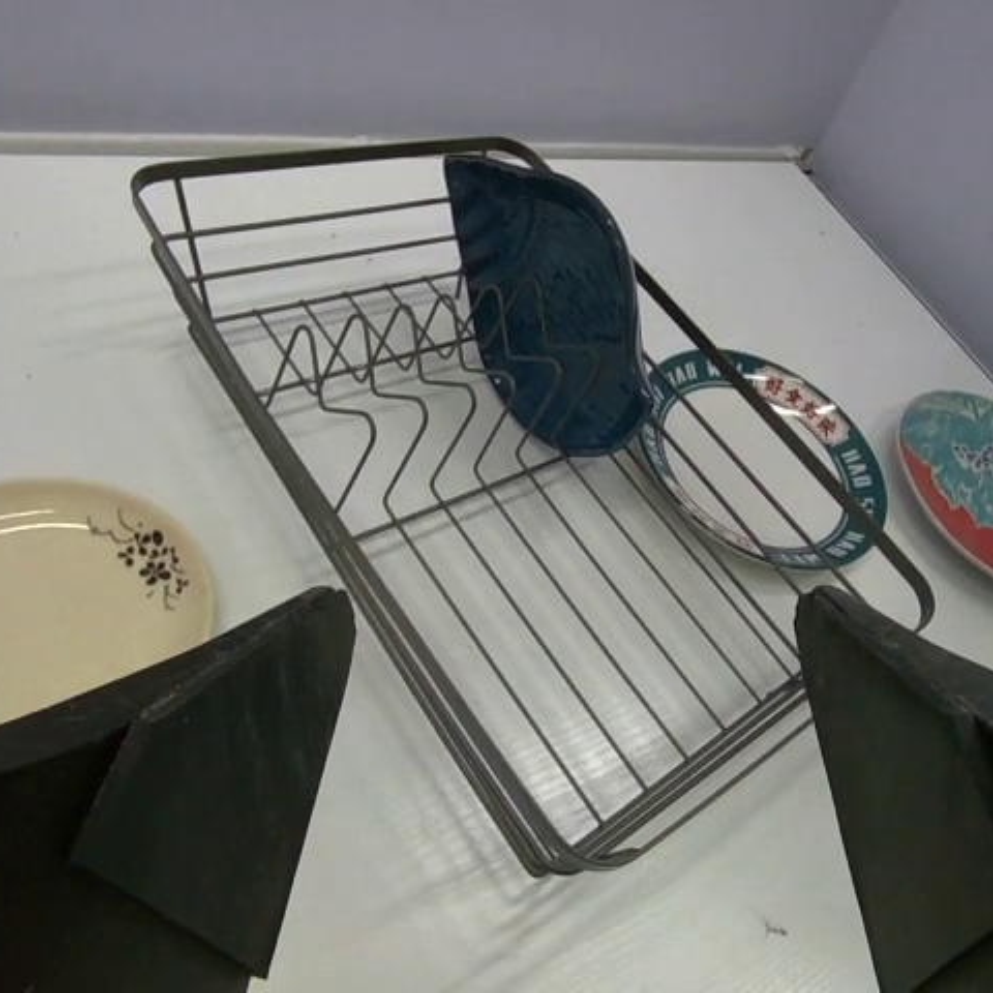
### To set a sponge in the opposite half of the image from the part of the cream plate near (73, 584), should the robot put it in the left or right half?
A. left B. right
B

### The cream plate near (73, 584) would fall on which page of a book spread, left or right, if the image is printed mirrored?
A. right B. left
A

